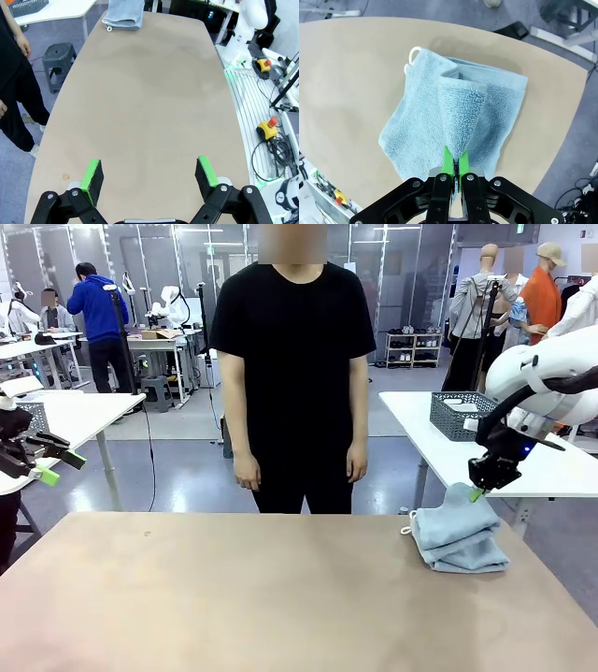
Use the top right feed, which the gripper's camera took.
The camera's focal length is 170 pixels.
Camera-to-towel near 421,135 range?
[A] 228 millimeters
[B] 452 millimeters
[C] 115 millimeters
[A]

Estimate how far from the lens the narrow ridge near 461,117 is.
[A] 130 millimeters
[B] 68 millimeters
[A]

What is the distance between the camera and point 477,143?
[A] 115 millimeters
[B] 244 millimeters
[B]

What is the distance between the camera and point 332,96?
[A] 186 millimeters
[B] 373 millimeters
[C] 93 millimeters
[B]

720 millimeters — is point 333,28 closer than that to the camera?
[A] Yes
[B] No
[A]

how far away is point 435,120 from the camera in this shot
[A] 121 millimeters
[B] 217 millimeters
[B]

